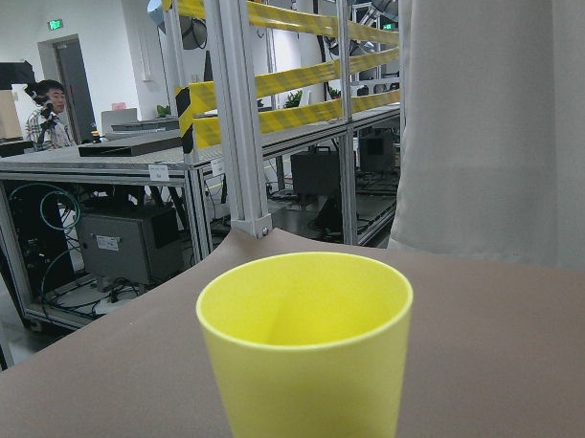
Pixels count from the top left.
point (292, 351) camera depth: 13.1 centimetres.
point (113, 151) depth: 164.3 centimetres.
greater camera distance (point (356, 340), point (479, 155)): Point (479, 155).
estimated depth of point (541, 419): 21.6 centimetres.
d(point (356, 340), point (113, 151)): 168.0 centimetres.
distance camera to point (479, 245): 97.9 centimetres.
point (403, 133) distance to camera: 96.9 centimetres.
